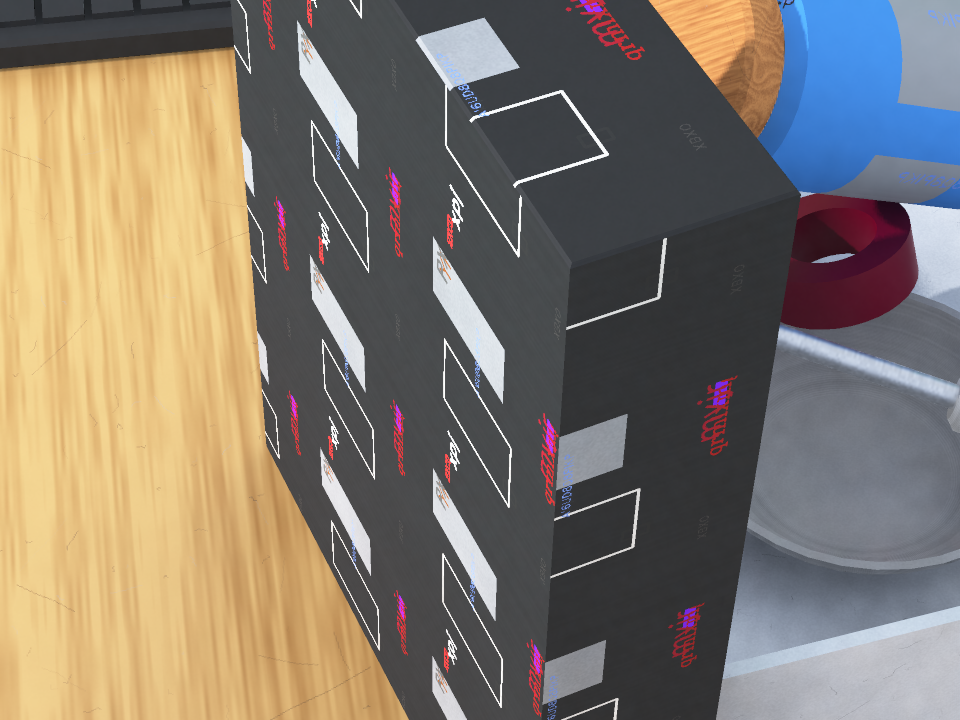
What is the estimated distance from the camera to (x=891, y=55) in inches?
28.68

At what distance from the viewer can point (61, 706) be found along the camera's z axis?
72.3cm

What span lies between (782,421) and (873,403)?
33mm

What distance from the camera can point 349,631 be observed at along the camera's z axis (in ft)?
2.440

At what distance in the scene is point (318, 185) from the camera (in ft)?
2.049

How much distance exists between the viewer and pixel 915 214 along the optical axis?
869 millimetres

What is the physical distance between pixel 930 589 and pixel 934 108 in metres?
0.153

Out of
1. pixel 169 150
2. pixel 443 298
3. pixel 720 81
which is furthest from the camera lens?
pixel 169 150

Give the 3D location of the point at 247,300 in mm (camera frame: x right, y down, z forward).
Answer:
(-83, -21, 839)

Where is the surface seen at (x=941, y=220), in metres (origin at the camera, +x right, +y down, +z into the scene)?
(0.169, -0.051, 0.867)

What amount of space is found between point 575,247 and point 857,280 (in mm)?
313

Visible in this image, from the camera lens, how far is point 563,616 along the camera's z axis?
55.5 cm

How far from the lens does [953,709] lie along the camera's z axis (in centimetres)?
69.5

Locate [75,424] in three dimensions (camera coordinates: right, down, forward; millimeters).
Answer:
(-137, 22, 799)

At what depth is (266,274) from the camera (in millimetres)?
714

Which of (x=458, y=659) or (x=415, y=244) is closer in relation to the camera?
(x=415, y=244)

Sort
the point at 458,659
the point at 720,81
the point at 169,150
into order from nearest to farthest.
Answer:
the point at 458,659 → the point at 720,81 → the point at 169,150

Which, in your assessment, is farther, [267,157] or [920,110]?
[920,110]

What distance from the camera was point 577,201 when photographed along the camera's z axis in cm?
47.7

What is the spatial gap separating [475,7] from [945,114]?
0.883ft

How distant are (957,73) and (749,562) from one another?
16.9 cm

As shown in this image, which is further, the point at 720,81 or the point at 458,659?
the point at 720,81

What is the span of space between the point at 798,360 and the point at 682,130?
0.324m
